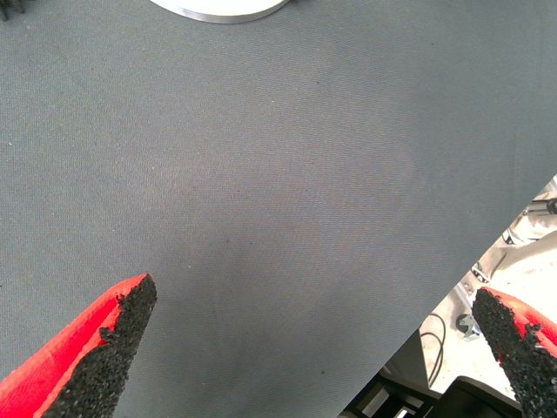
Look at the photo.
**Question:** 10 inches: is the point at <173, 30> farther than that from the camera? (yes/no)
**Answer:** no

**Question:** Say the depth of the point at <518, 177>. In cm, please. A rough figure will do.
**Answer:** approx. 27 centimetres

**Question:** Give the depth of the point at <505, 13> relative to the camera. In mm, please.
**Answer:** approx. 274 millimetres

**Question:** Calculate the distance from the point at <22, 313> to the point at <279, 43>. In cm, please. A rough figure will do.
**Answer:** approx. 19 centimetres

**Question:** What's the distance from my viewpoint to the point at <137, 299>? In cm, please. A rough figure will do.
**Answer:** approx. 9 centimetres

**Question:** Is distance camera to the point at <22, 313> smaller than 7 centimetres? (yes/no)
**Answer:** no

